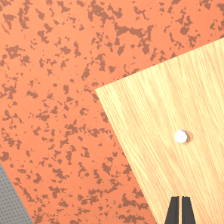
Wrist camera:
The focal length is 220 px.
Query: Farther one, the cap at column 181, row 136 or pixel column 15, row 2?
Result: pixel column 15, row 2
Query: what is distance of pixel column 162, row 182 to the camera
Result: approx. 341 millimetres
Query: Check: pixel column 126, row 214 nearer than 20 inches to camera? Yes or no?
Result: yes
